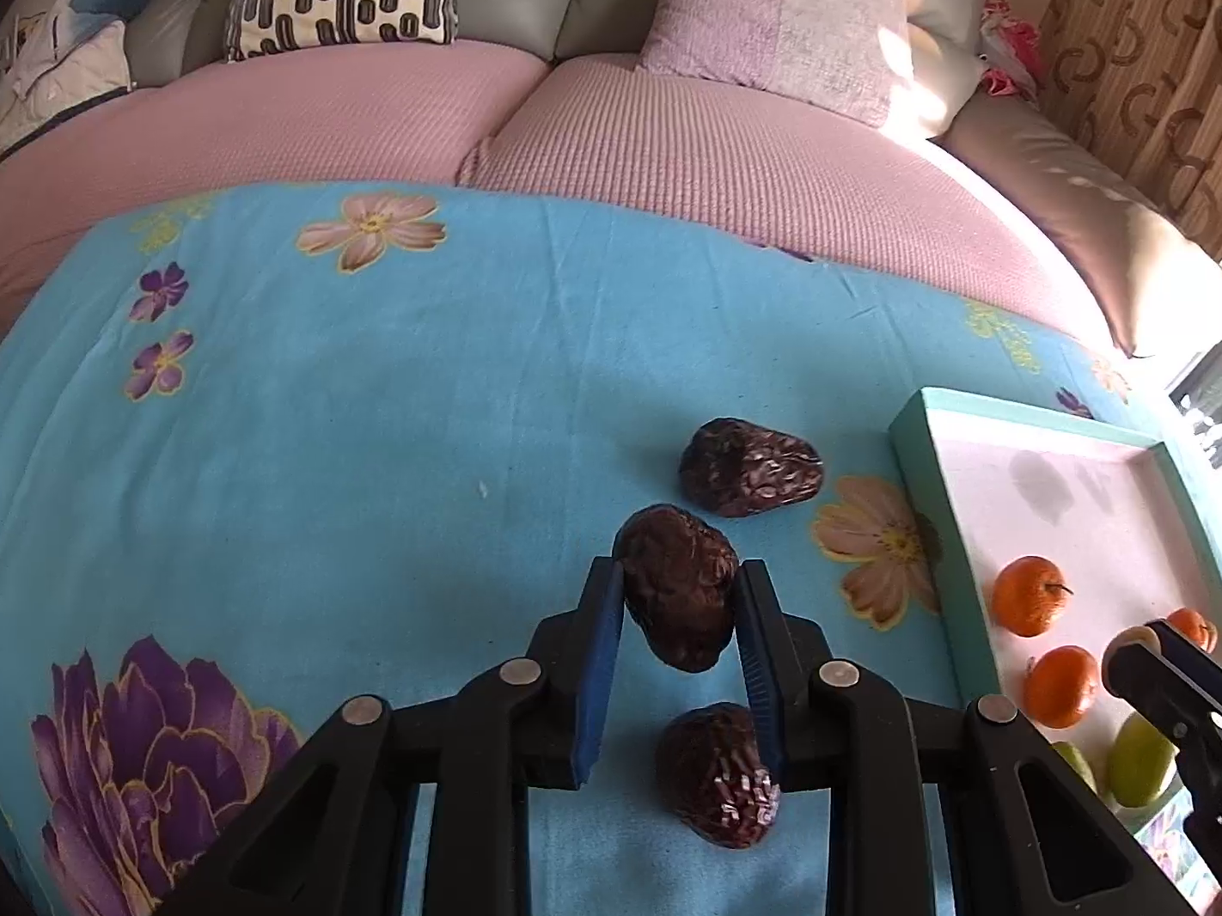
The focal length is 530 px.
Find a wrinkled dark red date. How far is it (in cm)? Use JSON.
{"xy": [680, 563], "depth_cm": 12.1}
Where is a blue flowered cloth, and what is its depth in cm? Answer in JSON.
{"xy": [302, 446], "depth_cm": 16.3}
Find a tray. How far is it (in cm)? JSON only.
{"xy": [1009, 481], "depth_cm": 24.5}
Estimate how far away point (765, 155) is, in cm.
41.9
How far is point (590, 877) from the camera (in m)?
0.108
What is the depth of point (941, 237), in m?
0.426
